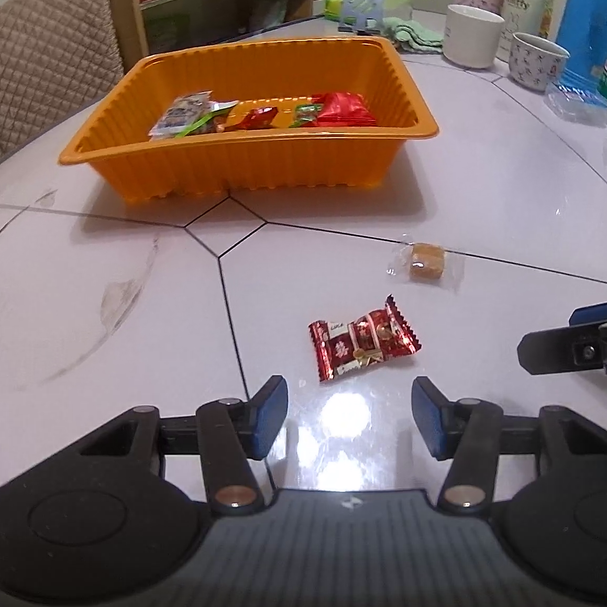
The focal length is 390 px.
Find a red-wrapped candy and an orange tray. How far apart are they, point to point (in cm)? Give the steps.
Red-wrapped candy: at (376, 337), depth ≈ 20.2 cm
Orange tray: at (280, 74), depth ≈ 36.6 cm
Difference across the image ≈ 26.7 cm
Depth difference = 36.6 - 20.2 = 16.4 cm
Total distance = √(difference across the image² + depth difference²) = √(26.7² + 16.4²) = 31.3 cm
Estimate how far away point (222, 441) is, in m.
0.078
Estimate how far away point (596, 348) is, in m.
0.128
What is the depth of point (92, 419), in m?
0.177
